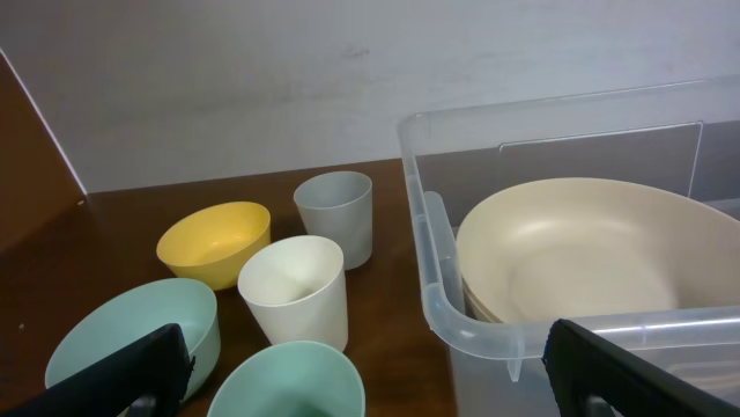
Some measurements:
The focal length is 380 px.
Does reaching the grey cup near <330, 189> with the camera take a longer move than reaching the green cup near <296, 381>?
yes
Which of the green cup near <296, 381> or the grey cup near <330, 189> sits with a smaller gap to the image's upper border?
the grey cup
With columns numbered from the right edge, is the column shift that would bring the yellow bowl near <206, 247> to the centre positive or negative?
negative
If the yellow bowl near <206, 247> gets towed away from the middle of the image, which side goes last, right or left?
right
